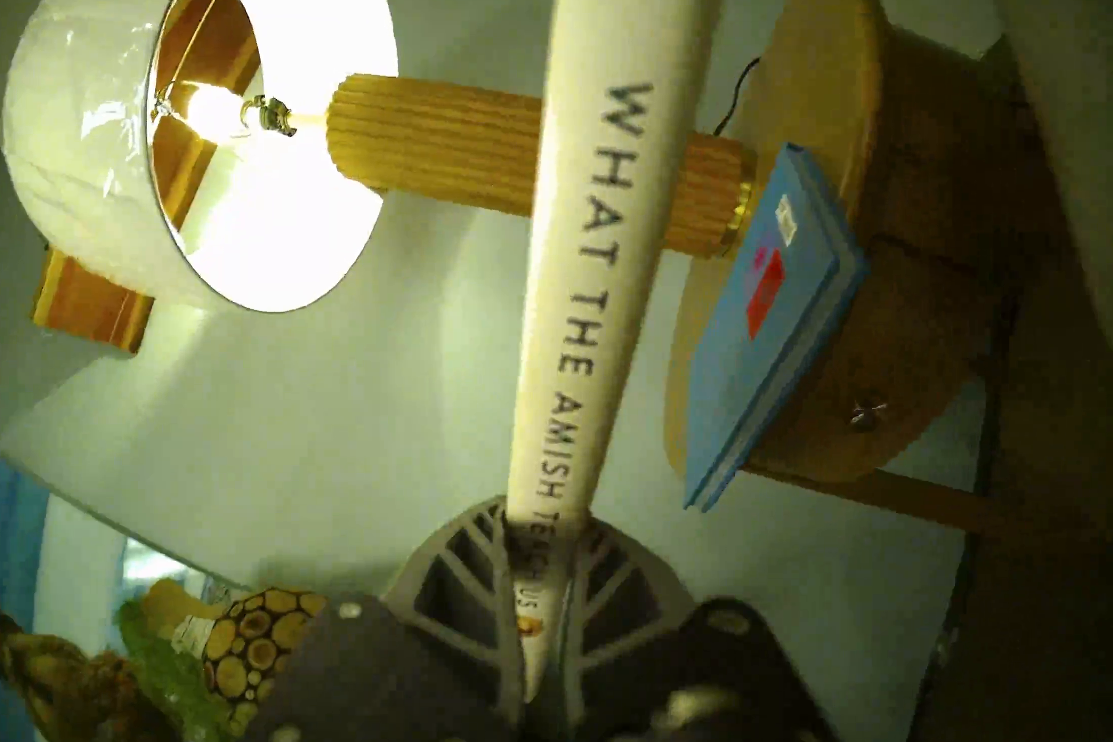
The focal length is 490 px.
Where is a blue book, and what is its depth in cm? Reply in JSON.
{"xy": [799, 272], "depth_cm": 23.6}
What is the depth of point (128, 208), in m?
0.369
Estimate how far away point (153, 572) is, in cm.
80.7
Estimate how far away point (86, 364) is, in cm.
88.0
